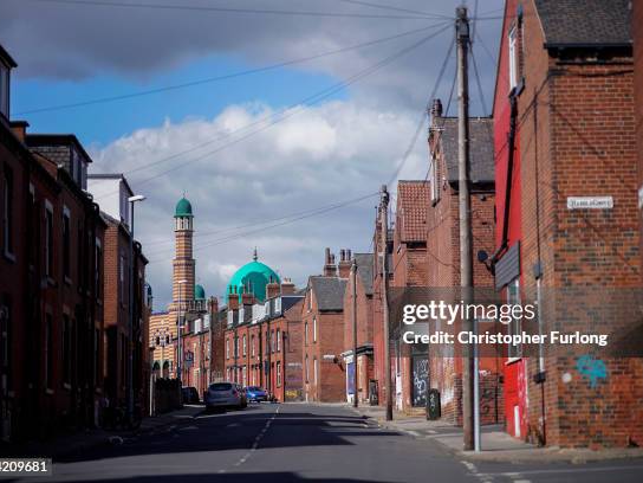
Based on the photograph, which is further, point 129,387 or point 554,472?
point 129,387

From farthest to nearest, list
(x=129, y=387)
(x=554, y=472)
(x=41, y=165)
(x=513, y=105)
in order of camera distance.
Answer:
1. (x=129, y=387)
2. (x=41, y=165)
3. (x=513, y=105)
4. (x=554, y=472)

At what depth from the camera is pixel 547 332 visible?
75.4ft

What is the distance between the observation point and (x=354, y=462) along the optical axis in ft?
68.7

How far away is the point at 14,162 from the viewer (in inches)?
1174

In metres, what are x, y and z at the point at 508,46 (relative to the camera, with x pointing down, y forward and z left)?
(-4.62, 27.77, -4.45)

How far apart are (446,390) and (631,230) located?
1858cm

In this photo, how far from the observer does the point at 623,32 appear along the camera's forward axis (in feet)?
74.5

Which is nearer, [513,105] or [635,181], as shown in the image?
[635,181]

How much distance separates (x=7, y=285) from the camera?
2888 centimetres

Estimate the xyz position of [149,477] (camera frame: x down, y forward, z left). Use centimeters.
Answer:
(364, 1804, 265)

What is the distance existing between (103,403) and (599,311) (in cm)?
2473

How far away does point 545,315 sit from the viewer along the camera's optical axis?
23.2 meters

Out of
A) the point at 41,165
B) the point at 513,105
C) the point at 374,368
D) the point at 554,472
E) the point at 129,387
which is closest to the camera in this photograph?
the point at 554,472

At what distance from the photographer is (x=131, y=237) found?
44.2 metres

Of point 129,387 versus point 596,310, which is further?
point 129,387

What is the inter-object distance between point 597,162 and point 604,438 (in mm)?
5258

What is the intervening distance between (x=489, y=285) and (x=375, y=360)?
33554 millimetres

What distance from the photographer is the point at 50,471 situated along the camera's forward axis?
1995 cm

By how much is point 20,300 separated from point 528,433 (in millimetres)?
13590

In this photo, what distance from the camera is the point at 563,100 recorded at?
2279 centimetres

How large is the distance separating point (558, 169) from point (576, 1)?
12.3ft

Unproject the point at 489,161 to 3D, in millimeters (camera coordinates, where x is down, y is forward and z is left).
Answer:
(-2554, 37395, -5392)
